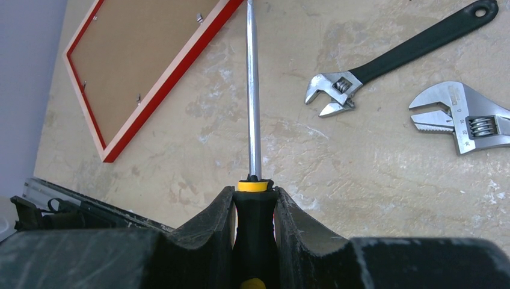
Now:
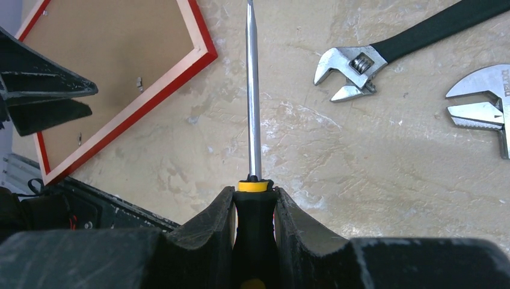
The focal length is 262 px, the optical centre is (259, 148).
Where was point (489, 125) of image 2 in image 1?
[444, 128]
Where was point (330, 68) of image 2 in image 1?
[317, 90]
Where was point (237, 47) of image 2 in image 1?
[242, 77]
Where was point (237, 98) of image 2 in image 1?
[242, 118]
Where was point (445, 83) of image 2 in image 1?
[409, 98]
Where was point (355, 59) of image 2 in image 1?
[337, 82]
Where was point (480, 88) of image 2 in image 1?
[433, 100]
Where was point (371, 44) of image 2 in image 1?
[349, 70]
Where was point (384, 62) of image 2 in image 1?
[360, 84]
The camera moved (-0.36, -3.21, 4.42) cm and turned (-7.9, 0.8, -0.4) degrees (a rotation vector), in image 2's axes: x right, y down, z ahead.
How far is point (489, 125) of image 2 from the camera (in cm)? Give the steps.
Match in image 1: (444, 128)
Lens distortion: small
Without the rotation = (444, 128) rotated by (7.9, -0.8, 0.4) degrees = (442, 93)
Disparity in x = 442 - 489 = -47 px
Pixels from centre = 442 - 259 = 183 px
Depth = (focal length × move right - pixels from centre × move ahead) / disparity = (262 × (-0.36) - 183 × 4.42) / (-47) = (-94.32 - 808.86) / (-47) = -903.18 / (-47) = 19.2 cm
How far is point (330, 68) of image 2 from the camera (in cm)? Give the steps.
Match in image 1: (317, 90)
Lens distortion: small
Without the rotation = (317, 90) rotated by (7.9, -0.8, 0.4) degrees = (316, 51)
Disparity in y = 51 - 68 = -17 px
Pixels from centre = 51 - 148 = -97 px
Depth = (focal length × move down - pixels from centre × move ahead) / disparity = (262 × (-3.21) - (-97) × 4.42) / (-17) = (-841.02 - (-428.74)) / (-17) = -412.28 / (-17) = 24.3 cm
